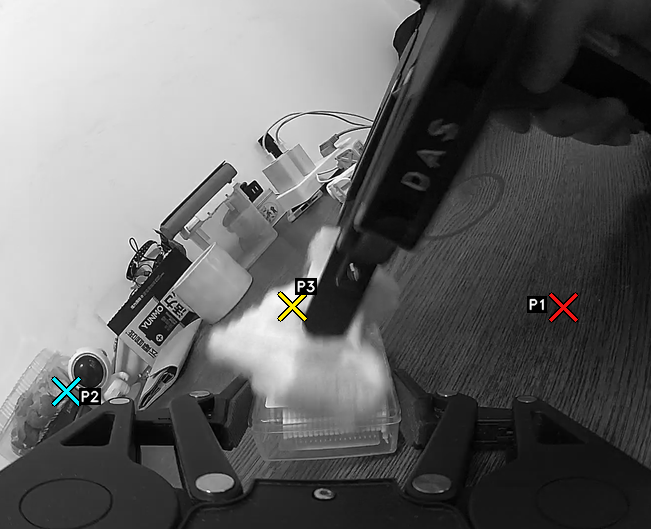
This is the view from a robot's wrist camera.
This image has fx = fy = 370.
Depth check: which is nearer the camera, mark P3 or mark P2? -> mark P3
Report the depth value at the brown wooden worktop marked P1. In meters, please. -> about 0.130 m
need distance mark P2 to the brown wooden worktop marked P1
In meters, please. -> about 0.663 m
